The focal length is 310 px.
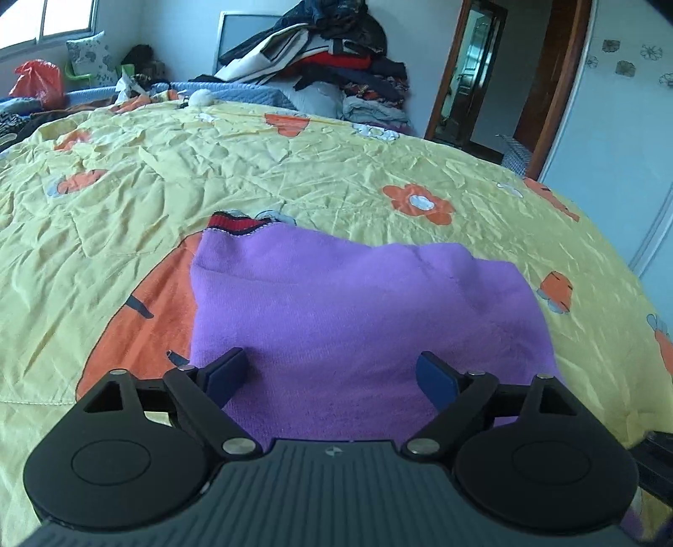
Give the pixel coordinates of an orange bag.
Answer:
(36, 80)

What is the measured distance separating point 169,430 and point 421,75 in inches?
98.64

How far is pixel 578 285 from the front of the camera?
1.001 feet

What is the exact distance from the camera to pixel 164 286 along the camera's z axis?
203 millimetres

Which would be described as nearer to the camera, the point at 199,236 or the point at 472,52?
the point at 199,236

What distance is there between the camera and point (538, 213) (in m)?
0.459

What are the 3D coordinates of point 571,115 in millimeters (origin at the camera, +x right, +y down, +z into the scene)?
(1072, -741, 935)

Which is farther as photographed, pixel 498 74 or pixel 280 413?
pixel 498 74

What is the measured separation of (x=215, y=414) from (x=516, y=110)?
434.8 cm

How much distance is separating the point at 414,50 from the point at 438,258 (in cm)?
232.1

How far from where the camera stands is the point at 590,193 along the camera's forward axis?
2.791ft

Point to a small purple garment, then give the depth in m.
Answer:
(357, 312), 0.176 m

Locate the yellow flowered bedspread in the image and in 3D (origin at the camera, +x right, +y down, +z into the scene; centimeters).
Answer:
[168,177], at (-19.0, -12.2, 31.7)

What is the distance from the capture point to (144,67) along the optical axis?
1797 mm

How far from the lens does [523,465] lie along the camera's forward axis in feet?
0.160

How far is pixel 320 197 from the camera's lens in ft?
1.098

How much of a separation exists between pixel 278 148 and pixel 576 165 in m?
1.237

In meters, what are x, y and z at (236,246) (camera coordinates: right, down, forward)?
(-0.075, -0.028, 0.237)

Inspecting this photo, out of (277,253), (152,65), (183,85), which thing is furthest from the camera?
(152,65)

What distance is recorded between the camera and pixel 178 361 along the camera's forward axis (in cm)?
16.4
